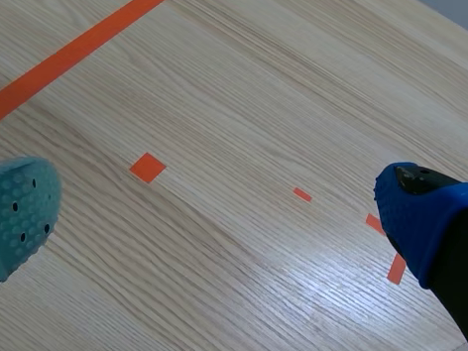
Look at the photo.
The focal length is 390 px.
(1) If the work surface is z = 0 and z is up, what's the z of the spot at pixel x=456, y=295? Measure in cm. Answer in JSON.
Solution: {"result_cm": 18.7}
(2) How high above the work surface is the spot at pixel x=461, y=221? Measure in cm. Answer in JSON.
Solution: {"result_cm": 19.7}
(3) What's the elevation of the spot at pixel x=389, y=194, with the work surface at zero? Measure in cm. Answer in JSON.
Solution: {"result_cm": 17.8}
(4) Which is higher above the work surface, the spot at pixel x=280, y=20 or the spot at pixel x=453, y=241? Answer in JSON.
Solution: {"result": "spot at pixel x=453, y=241"}
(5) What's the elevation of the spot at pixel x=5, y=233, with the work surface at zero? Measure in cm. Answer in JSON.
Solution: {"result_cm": 17.0}
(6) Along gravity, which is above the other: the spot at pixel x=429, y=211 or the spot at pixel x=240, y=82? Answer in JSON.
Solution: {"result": "spot at pixel x=429, y=211"}
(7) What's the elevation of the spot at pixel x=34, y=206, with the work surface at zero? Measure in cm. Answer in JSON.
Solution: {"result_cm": 16.6}
